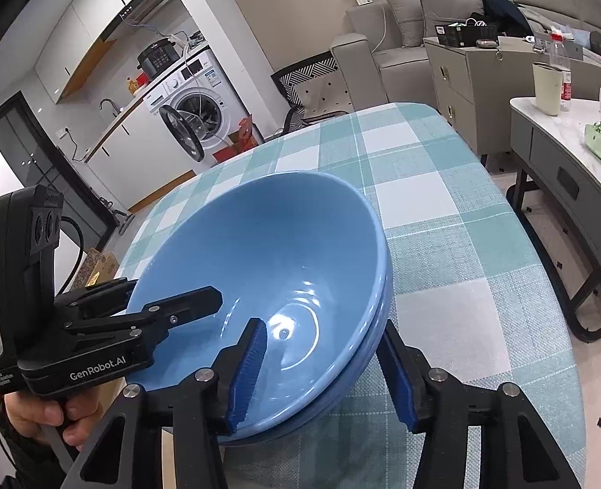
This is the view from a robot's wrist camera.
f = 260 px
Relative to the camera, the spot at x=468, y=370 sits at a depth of 12.8 centimeters.
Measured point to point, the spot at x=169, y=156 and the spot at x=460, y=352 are 225.8 centimeters apart.
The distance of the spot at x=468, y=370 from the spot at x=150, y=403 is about 17.5 centimeters.
